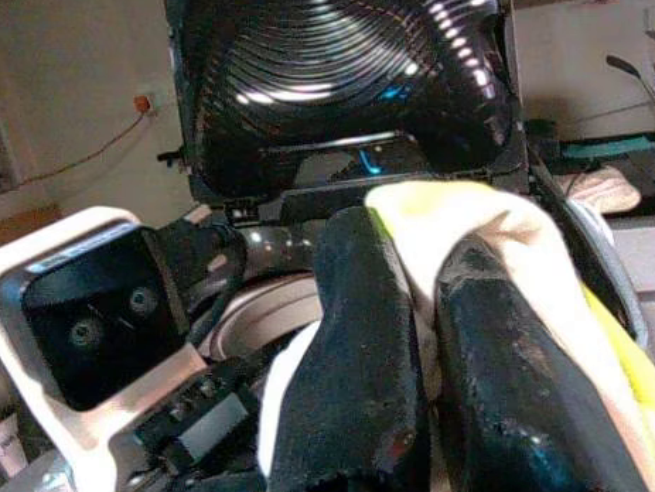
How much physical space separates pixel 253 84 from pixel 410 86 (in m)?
0.189

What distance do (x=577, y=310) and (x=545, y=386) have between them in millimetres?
33

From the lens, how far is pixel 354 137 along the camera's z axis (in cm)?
69.4

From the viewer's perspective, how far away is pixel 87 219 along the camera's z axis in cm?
17.0

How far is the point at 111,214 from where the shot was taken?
175mm

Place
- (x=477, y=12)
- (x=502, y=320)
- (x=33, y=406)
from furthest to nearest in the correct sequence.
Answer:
(x=477, y=12)
(x=33, y=406)
(x=502, y=320)

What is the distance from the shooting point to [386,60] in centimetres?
64.9

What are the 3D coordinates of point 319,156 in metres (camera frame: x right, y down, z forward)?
(-0.010, -0.112, 0.715)

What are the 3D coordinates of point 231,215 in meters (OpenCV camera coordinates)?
(-0.125, -0.040, 0.764)

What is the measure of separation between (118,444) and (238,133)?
607mm

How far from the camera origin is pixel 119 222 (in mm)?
170

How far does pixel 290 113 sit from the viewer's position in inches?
27.39

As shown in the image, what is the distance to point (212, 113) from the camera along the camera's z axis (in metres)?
0.723

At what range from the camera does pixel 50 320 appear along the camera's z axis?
14.5 centimetres

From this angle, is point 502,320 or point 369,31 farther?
point 369,31

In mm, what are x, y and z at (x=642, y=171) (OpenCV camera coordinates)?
(637, -150, 1108)

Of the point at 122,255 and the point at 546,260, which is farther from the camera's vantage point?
the point at 122,255

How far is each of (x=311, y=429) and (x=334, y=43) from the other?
644 millimetres

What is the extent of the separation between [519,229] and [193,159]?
0.699 meters

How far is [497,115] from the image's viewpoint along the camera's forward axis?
63.7 centimetres

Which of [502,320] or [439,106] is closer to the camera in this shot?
[502,320]

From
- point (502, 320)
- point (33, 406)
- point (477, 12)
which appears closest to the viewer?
point (502, 320)

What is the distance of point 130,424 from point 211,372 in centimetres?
2.6
